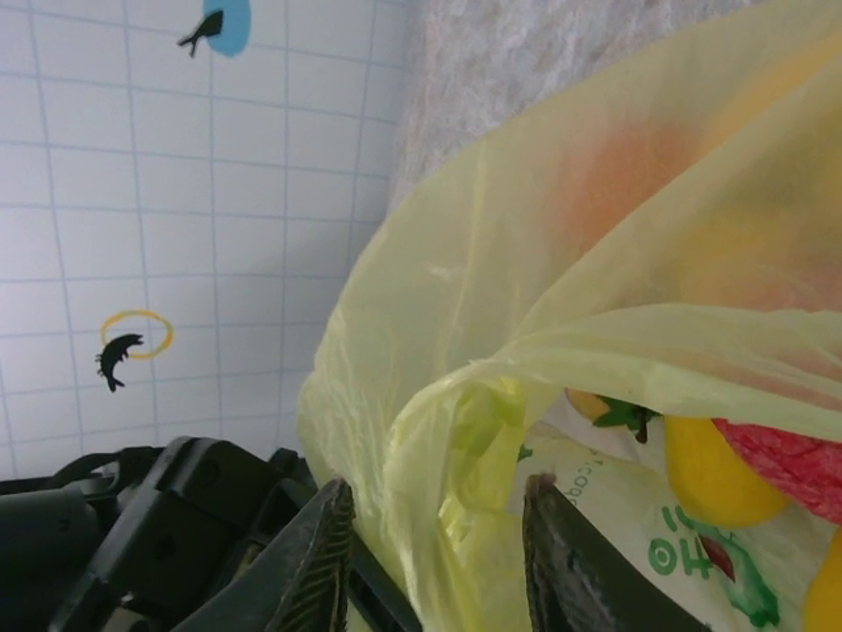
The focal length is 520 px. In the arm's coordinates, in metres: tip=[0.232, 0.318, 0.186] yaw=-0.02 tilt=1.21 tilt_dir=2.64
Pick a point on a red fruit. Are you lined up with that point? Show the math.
Red fruit: at (803, 466)
Where the gripper would land if lowered vertically: (774, 450)
Gap right in the image ~ 0.006 m
Gap up in the image ~ -0.003 m
Image right, in the arm's axes = (cos(yaw), sin(yaw)) = (cos(-0.02), sin(-0.02)) = (1.000, -0.020)
Image up, in the arm's axes = (-sin(yaw), cos(yaw)) = (0.020, 1.000)
Move = gap right * image right + gap up * image up = 0.006 * (1.000, -0.020) + (-0.003) * (0.020, 1.000) = (0.006, -0.003) m
Target = tip + move = (0.232, 0.318) + (0.006, -0.003) = (0.238, 0.315) m
Distance to move = sqrt(0.006**2 + (-0.003)**2) = 0.007 m
Lined up (within 0.02 m)? 0.007 < 0.02, so yes
